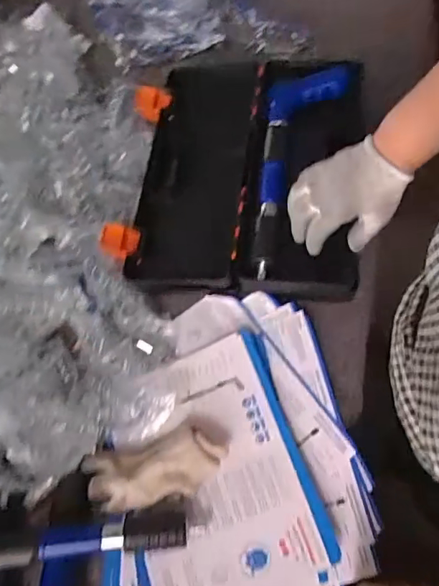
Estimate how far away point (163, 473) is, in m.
0.508
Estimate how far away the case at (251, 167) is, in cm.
65.3
